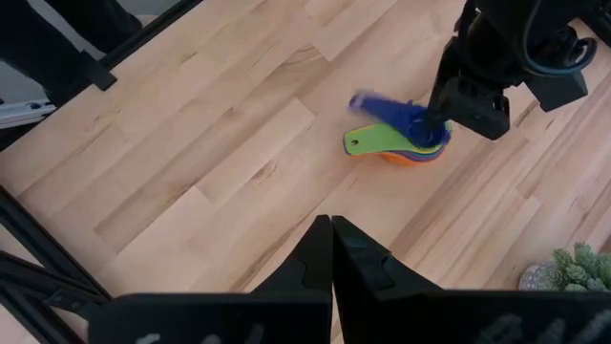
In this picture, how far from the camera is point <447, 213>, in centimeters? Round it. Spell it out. Forty-six centimetres.
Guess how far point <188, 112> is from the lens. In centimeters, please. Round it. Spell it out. Forty-three centimetres.
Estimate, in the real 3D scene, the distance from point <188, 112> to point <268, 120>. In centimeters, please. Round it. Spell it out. Eleven centimetres.
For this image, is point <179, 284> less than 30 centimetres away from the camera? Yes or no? No.
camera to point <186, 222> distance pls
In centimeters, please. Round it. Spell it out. Forty-one centimetres.
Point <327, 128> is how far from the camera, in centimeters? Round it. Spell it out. Forty-five centimetres.
